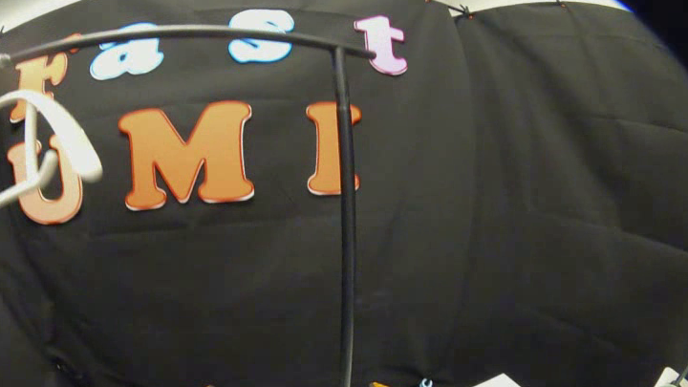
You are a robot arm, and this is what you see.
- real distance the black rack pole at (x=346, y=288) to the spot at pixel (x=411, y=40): 106 centimeters
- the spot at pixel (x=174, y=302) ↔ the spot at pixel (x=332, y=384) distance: 67 centimeters
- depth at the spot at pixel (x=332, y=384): 92 centimeters
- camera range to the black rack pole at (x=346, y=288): 38 centimeters
